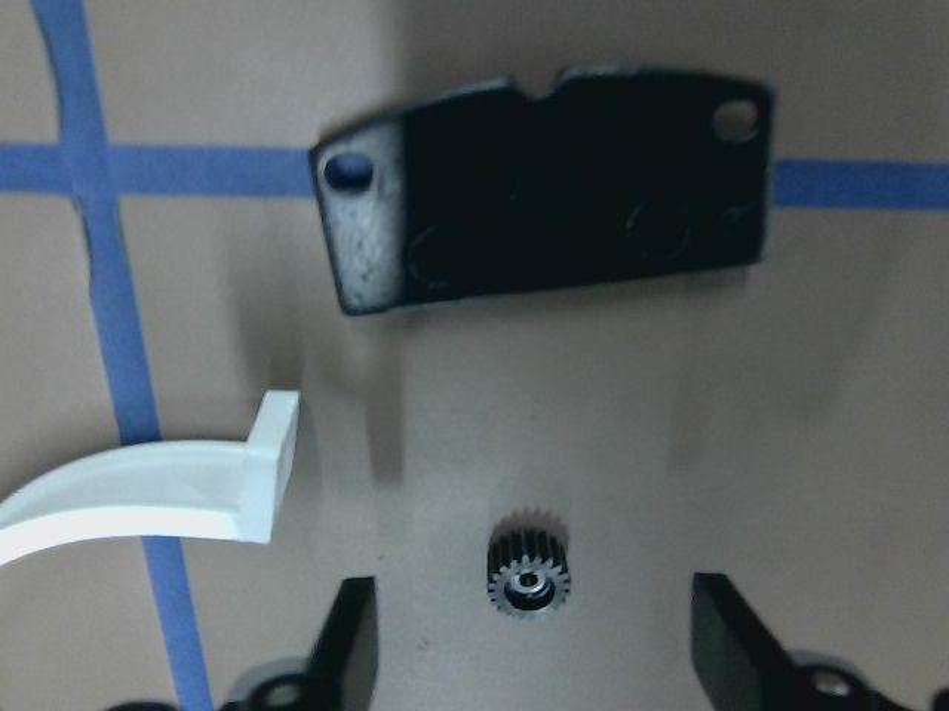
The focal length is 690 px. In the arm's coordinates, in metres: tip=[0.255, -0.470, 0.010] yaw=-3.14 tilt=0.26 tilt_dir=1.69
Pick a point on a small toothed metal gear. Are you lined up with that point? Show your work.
Small toothed metal gear: at (530, 563)
Spot straight below the gripper: (525, 563)
Error right in the picture: about 0.001 m
Error up in the picture: about 0.000 m
Picture right, in the arm's axes = (cos(yaw), sin(yaw)) = (cos(-3.14), sin(-3.14)) = (-1.000, -0.002)
Picture up, in the arm's axes = (-sin(yaw), cos(yaw)) = (0.002, -1.000)
Move = error right * picture right + error up * picture up = 0.001 * (-1.000, -0.002) + 0.000 * (0.002, -1.000) = (-0.001, 0.000) m
Target = tip + move = (0.255, -0.470) + (-0.001, 0.000) = (0.254, -0.470) m
Length of the move = sqrt((-0.001)^2 + 0.000^2) = 0.001 m
Lined up (within 0.02 m)? 0.001 < 0.02, so yes
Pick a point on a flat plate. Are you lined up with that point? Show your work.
Flat plate: at (541, 184)
Spot straight below the gripper: (525, 563)
Error right in the picture: about 0.002 m
Error up in the picture: about 0.094 m
Picture right, in the arm's axes = (cos(yaw), sin(yaw)) = (cos(-3.14), sin(-3.14)) = (-1.000, -0.002)
Picture up, in the arm's axes = (-sin(yaw), cos(yaw)) = (0.002, -1.000)
Move = error right * picture right + error up * picture up = 0.002 * (-1.000, -0.002) + 0.094 * (0.002, -1.000) = (-0.002, -0.094) m
Target = tip + move = (0.255, -0.470) + (-0.002, -0.094) = (0.253, -0.564) m
Length of the move = sqrt((-0.002)^2 + (-0.094)^2) = 0.094 m
Lined up (within 0.02 m)? 0.094 >= 0.02, so no
